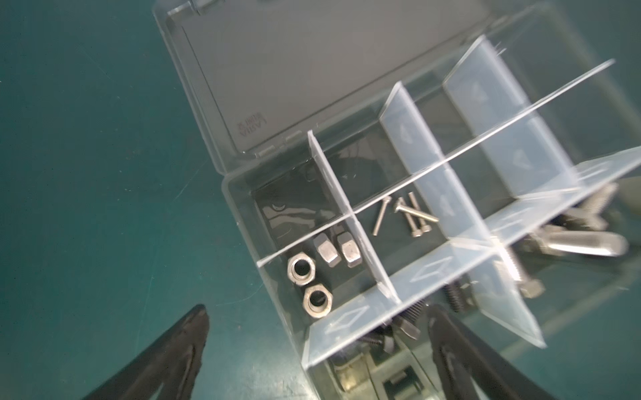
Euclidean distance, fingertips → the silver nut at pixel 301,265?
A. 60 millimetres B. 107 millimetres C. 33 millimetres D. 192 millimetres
B
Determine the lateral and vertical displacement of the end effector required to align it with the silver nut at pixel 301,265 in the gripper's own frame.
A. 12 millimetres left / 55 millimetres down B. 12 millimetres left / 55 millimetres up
A
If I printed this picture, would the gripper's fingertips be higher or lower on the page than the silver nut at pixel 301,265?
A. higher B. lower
B
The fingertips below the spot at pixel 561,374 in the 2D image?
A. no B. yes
A
